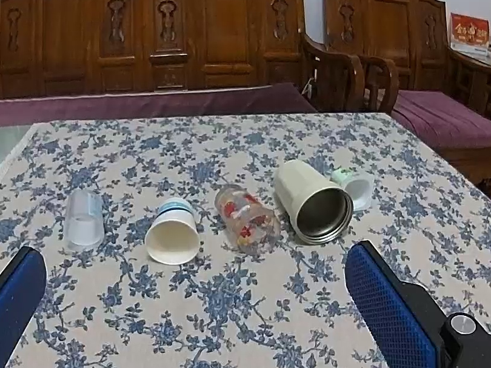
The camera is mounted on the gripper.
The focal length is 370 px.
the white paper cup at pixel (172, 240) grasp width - 6.7 centimetres.
